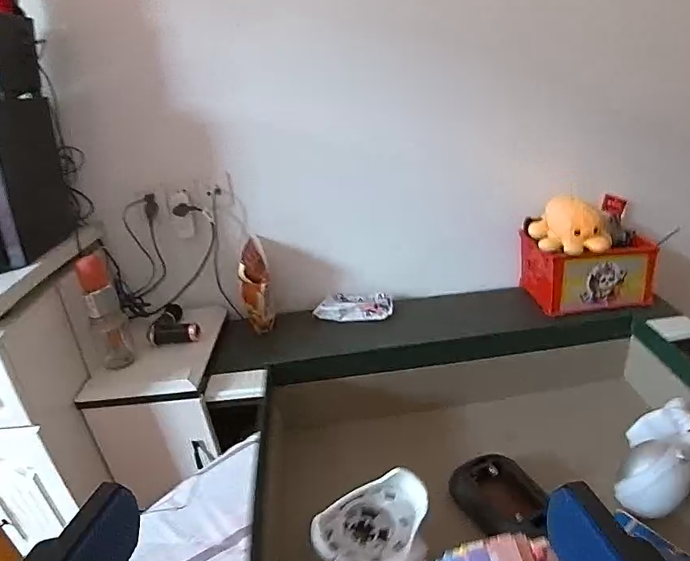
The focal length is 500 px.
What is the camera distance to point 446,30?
3.561 feet

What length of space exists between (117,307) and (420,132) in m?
0.814

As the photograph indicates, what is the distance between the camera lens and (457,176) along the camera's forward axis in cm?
120.4

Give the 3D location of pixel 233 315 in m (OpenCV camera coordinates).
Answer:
(-0.294, 0.088, 1.285)

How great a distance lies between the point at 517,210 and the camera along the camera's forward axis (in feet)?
4.071

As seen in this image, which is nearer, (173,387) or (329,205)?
(173,387)

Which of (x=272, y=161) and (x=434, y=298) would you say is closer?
(x=272, y=161)

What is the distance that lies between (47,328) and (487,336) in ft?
2.926

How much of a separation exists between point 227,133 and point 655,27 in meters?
1.219

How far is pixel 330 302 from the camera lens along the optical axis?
126.3 centimetres

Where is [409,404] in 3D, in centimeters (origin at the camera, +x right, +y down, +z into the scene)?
(4.5, 8.5, 33.2)

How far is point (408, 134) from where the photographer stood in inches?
45.92

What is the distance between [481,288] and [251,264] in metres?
0.608

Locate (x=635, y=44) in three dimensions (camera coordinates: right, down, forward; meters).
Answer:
(0.797, -0.683, 1.096)

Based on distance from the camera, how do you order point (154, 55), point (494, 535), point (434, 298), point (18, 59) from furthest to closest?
point (434, 298)
point (154, 55)
point (18, 59)
point (494, 535)

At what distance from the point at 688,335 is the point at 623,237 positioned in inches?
12.22

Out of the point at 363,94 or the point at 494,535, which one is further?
the point at 363,94

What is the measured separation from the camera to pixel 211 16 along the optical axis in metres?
1.043

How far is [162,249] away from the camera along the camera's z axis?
120.8cm

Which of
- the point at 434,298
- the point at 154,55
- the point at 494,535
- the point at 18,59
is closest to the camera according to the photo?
the point at 494,535

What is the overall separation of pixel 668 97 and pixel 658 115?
0.072 meters

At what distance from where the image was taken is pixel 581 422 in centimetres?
30.4

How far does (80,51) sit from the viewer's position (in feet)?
3.401
